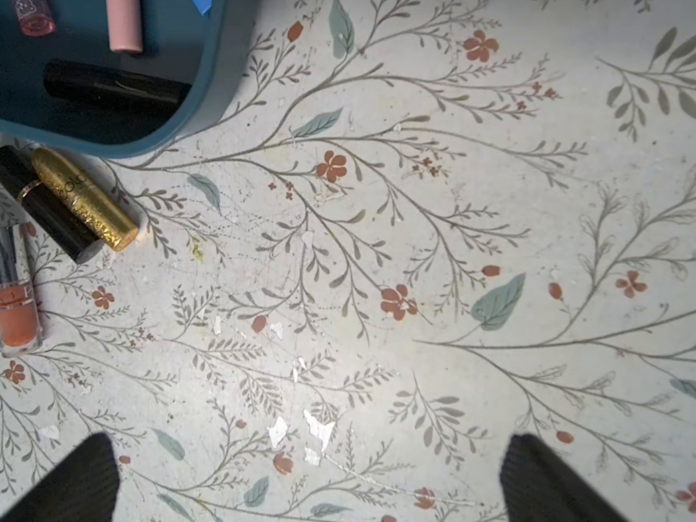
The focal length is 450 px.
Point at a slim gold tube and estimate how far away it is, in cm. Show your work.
Location: (62, 175)
Opposite edges: (34, 150), (131, 242)
Size in the image = √((131 − 34)² + (242 − 150)²) = 134 px
Real size ≈ 7.5 cm
Depth = focal length × real size ÷ size in the image = 450 × 7.5 ÷ 134 = 25.2 cm
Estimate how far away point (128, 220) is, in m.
0.262
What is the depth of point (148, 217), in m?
0.267
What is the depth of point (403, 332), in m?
0.242
